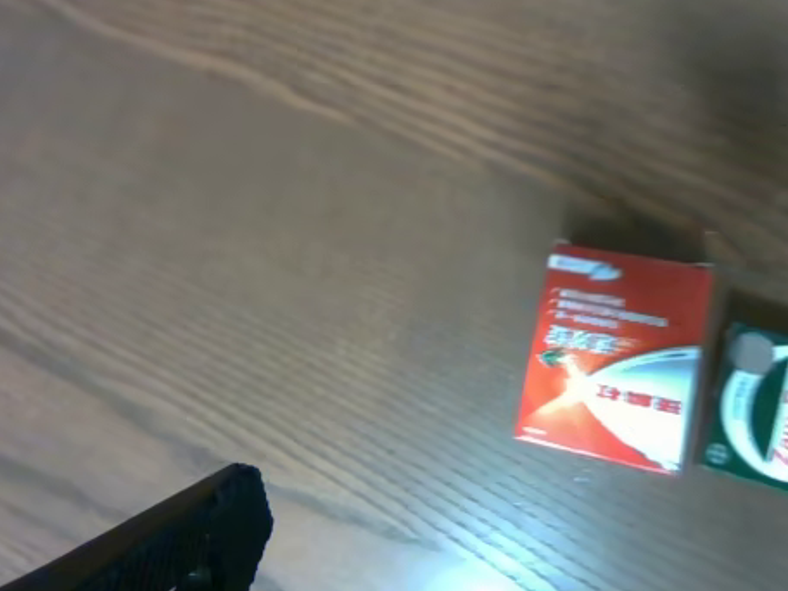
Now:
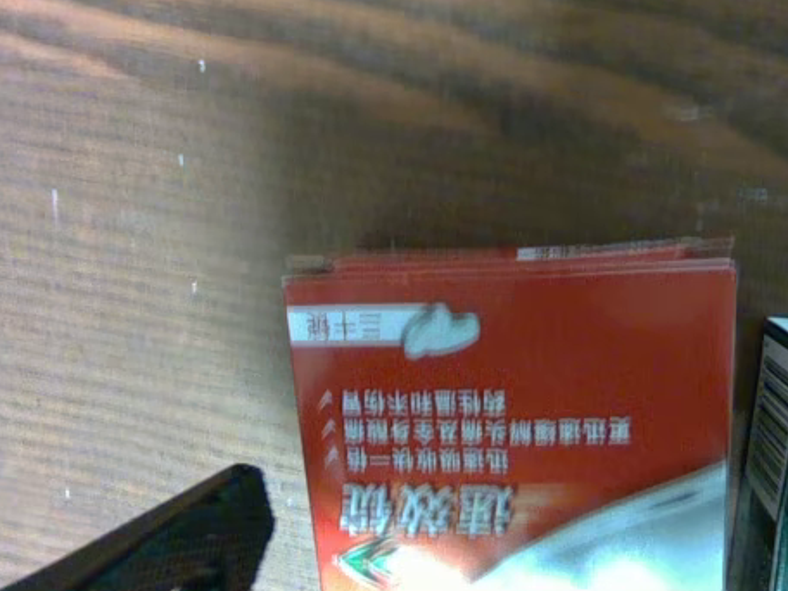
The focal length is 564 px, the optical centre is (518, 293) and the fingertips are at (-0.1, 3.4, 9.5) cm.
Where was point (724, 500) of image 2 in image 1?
[695, 363]
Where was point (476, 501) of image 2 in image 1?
[600, 340]
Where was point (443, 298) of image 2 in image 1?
[609, 261]
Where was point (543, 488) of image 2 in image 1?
[629, 339]
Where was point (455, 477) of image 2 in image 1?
[595, 329]
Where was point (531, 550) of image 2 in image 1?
[618, 364]
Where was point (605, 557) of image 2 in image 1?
[645, 373]
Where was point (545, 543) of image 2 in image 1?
[624, 362]
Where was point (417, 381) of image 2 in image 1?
[591, 289]
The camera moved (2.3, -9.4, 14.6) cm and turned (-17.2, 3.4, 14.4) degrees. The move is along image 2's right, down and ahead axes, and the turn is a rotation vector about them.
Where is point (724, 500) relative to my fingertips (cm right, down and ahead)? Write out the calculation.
Match in image 1: (695, 363)
Lens distortion: small
Corrected for the turn = (695, 363) rotated by (17.2, -3.4, -14.4) degrees = (652, 152)
Shift in y = 152 - 500 = -348 px
Pixels from centre = 152 - 293 = -141 px
Depth = (focal length * move down - pixels from centre * move ahead) / shift = (564 * (-9.4) - (-141) * 14.6) / (-348) = (-5301.6 - (-2058.6)) / (-348) = -3243 / (-348) = 9.3 cm
Right of the camera = (x - centre x) * depth / focal length = (724 - 518) * 9.3 / 564 = 3.4 cm
Down from the camera = (y - centre y) * depth / focal length = (500 - 293) * 9.3 / 564 = 3.4 cm
Offset = (right, down, depth) - fingertips = (3.4, 3.4, 9.3) - (-0.1, 3.4, 9.5) = (3.5, 0.0, -0.2) cm
Between the fingers? maybe
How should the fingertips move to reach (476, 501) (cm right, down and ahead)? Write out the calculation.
Match in image 1: (600, 340)
Lens distortion: small
Corrected for the turn = (600, 340) rotated by (17.2, -3.4, -14.4) degrees = (555, 152)
Shift in y = 152 - 501 = -349 px
Pixels from centre = 152 - 293 = -141 px
Depth = (focal length * move down - pixels from centre * move ahead) / shift = (564 * (-9.4) - (-141) * 14.6) / (-349) = (-5301.6 - (-2058.6)) / (-349) = -3243 / (-349) = 9.3 cm
Right of the camera = (x - centre x) * depth / focal length = (476 - 518) * 9.3 / 564 = -0.7 cm
Down from the camera = (y - centre y) * depth / focal length = (501 - 293) * 9.3 / 564 = 3.4 cm
Offset = (right, down, depth) - fingertips = (-0.7, 3.4, 9.3) - (-0.1, 3.4, 9.5) = (-0.6, 0.0, -0.2) cm
Between the fingers? yes
